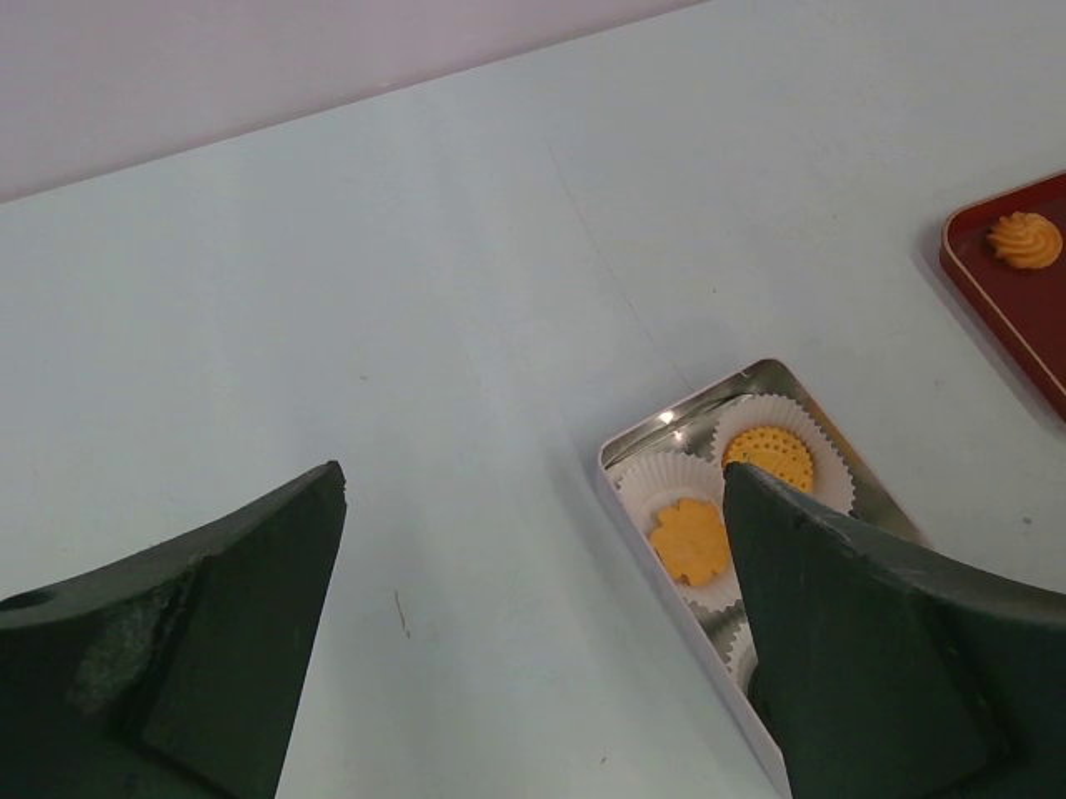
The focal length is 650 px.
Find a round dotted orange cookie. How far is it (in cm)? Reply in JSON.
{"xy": [775, 450], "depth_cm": 35.2}
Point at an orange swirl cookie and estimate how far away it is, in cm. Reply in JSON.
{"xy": [1023, 240], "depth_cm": 40.0}
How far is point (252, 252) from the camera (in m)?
0.444
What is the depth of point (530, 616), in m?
0.341
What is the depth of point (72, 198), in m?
0.469
